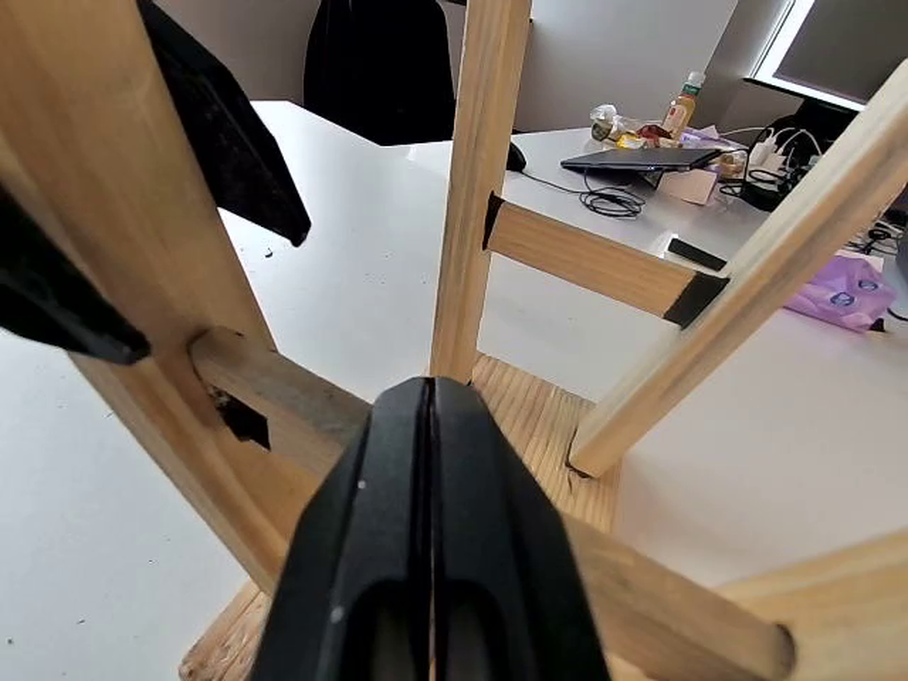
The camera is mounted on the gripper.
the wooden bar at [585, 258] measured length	9.5 centimeters.
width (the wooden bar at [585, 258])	2.4 centimeters.
